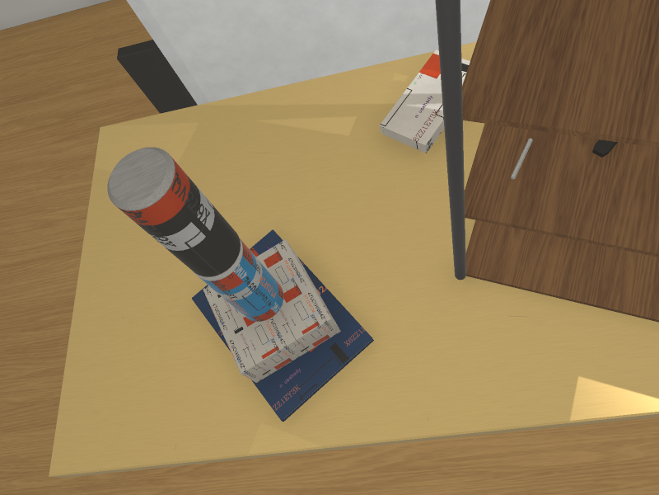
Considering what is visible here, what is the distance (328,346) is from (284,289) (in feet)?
0.281

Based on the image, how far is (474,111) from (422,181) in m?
0.333

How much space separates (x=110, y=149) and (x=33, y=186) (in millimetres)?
1531

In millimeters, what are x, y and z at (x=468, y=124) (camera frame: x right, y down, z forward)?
(187, -166, 730)

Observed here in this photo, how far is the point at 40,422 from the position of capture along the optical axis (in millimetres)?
1703

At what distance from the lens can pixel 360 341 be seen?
628 mm

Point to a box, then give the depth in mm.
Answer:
[282,330], 601 mm

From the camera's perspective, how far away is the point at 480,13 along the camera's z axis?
1175mm

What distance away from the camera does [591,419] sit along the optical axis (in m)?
0.548

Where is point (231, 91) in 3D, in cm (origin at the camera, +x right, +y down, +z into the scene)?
(-24.0, -38.2, 133.3)

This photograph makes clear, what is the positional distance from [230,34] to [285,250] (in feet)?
2.385

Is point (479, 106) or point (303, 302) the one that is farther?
point (303, 302)

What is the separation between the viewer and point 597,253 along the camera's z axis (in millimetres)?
611

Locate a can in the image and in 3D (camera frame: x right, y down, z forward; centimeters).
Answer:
(173, 211), at (-11.4, -2.6, 39.4)

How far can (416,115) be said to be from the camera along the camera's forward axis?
2.397 feet

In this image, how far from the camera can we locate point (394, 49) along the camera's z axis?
1.250m

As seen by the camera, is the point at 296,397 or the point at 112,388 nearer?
the point at 296,397

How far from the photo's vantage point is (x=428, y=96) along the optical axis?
739mm

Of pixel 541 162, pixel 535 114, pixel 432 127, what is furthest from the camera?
pixel 432 127
